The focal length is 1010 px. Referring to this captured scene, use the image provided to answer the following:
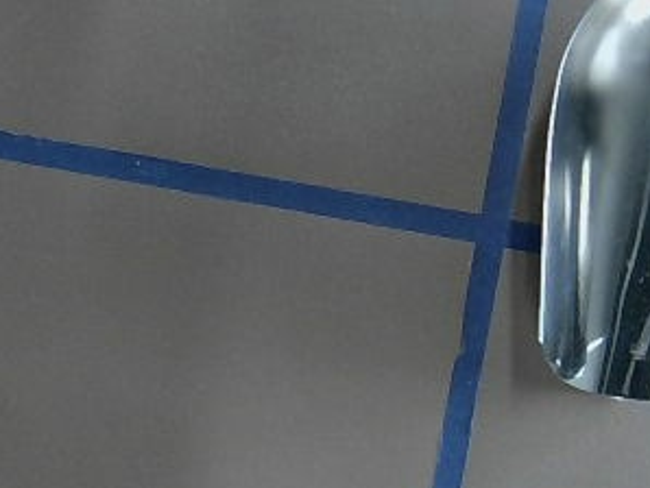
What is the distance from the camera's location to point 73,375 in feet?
1.121

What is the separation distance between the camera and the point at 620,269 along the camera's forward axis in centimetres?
33.0

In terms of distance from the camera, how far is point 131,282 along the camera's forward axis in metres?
0.346

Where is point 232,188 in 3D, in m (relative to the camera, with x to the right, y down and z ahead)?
(-0.032, -0.019, 0.351)

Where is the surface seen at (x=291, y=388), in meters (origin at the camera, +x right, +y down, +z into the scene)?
(-0.012, 0.050, 0.345)

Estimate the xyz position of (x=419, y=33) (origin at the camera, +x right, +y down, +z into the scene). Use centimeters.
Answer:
(3.3, -7.3, 35.9)

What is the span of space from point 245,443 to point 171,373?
0.115ft

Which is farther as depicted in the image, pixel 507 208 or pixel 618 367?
pixel 507 208

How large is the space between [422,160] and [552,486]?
121mm

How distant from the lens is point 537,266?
0.354 meters

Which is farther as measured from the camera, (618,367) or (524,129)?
(524,129)

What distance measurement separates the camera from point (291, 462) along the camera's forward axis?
34.3 cm

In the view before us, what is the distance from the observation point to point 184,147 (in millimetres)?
351

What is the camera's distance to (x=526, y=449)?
0.348 meters

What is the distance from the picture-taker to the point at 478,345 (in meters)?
0.350

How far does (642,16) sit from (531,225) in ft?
0.249

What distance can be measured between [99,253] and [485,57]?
0.150 meters

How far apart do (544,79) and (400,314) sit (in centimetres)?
9.6

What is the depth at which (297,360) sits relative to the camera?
0.346m

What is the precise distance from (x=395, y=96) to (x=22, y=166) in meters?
0.132
